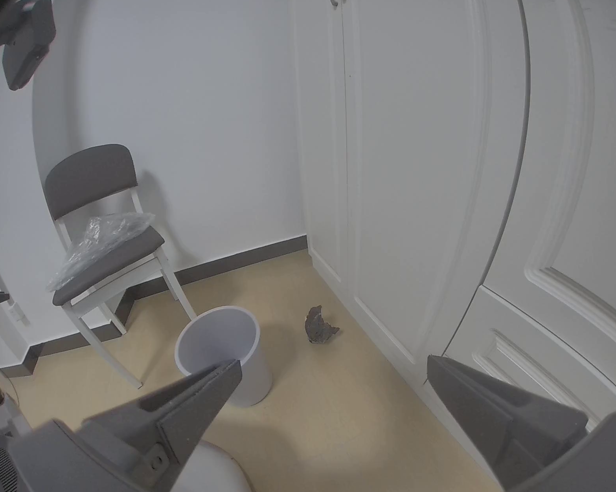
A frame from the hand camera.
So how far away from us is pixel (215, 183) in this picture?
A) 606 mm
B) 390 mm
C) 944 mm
C) 944 mm

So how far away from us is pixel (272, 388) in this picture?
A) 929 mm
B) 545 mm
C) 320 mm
B) 545 mm

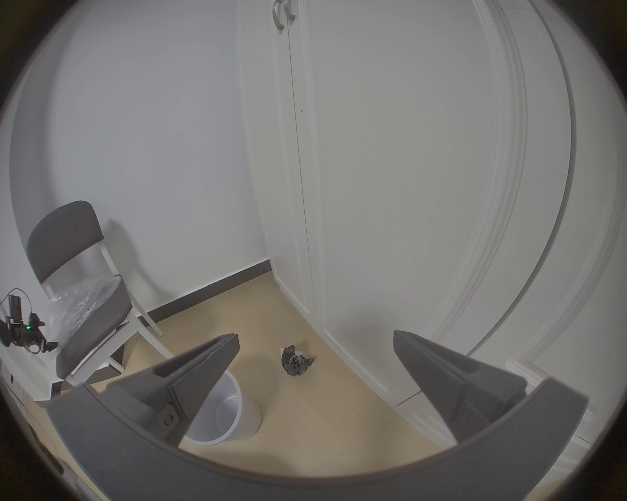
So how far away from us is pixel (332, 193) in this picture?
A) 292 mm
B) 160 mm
A) 292 mm

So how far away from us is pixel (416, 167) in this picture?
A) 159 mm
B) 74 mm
A) 159 mm

